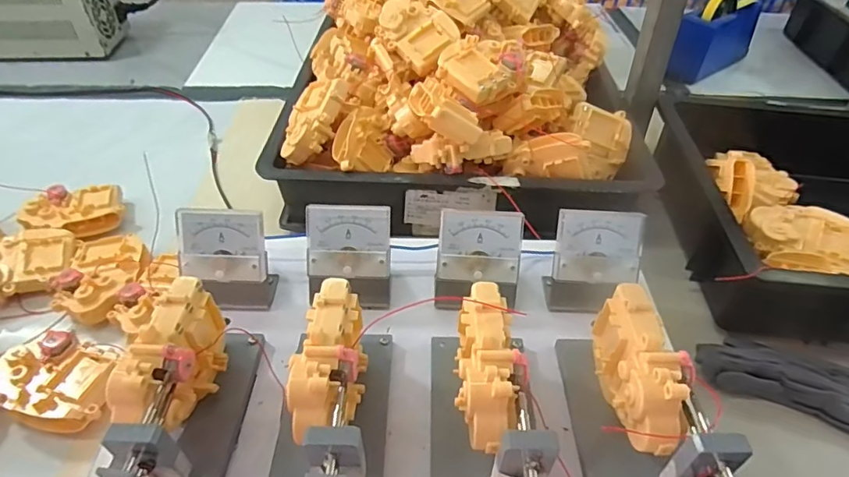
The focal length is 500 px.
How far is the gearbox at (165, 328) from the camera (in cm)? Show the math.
Opposite edges: (200, 281), (110, 422)
Actual size ≈ 10.4 cm
Size in the image = √((200 - 110)² + (422 - 281)²) = 167 px
Depth = focal length × actual size / size in the image = 500 × 10.4 / 167 = 31.1 cm
